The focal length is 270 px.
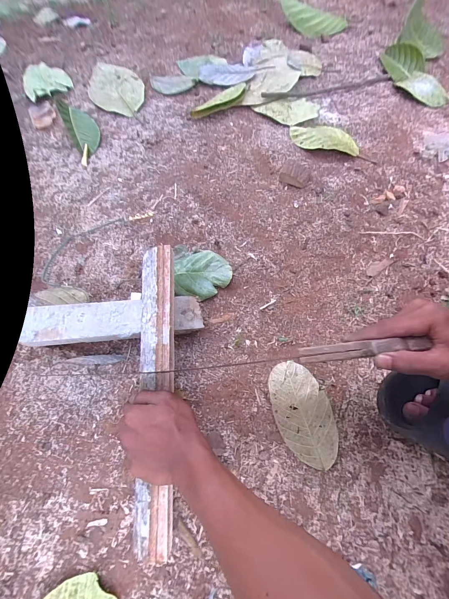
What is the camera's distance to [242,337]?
46.0 cm

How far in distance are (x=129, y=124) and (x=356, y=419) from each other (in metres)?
0.80

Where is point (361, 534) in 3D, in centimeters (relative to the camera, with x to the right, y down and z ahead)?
(17.8, 30.5, 34.8)

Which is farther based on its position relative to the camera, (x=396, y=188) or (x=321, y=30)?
(x=321, y=30)

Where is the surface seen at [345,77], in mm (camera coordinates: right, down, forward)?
(327, -597, 725)

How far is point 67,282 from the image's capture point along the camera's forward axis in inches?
20.16

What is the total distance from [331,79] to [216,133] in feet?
1.20

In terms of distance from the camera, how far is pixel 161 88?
0.73 meters

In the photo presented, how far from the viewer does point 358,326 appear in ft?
1.49

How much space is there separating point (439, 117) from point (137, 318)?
2.724ft

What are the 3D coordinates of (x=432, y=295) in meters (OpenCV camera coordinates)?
(0.360, -0.007, 0.467)

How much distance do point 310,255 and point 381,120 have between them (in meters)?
0.43

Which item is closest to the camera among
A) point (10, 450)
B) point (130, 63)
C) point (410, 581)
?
point (410, 581)

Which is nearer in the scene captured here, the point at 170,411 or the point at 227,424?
the point at 170,411

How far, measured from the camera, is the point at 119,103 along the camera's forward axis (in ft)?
2.27

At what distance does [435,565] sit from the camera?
1.086 feet

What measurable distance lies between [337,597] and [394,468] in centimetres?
26.3

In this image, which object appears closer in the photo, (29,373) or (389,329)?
(389,329)

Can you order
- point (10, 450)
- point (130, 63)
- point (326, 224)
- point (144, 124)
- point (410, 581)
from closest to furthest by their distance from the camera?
1. point (410, 581)
2. point (10, 450)
3. point (326, 224)
4. point (144, 124)
5. point (130, 63)

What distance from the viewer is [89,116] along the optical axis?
694 millimetres

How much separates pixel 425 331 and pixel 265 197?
408mm

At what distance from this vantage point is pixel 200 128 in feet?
2.17

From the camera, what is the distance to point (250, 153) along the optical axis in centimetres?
62.3
